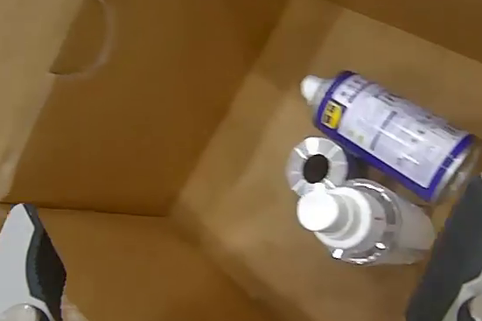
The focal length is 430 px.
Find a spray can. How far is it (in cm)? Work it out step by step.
Position in the image: (410, 143)
Edge pixels: (368, 162), (402, 98)
Size in pixels = sqrt((402 - 368)**2 + (162 - 98)**2) = 72 px
True size ~ 4.3 cm
Distance = focal length * true size / size in pixels = 430 * 4.3 / 72 = 25.7 cm
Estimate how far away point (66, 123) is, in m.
0.259
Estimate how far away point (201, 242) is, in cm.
34.6
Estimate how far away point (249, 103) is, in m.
0.348
